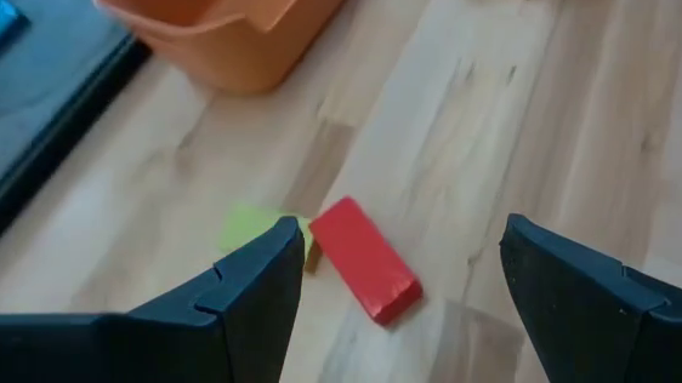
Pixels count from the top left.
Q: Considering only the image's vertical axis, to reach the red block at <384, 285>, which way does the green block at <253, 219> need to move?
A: down
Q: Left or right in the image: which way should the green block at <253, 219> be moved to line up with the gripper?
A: right
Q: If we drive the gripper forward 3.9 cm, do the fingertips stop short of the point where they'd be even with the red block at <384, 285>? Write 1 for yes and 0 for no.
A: 1
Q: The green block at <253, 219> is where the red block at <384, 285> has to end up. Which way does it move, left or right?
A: left
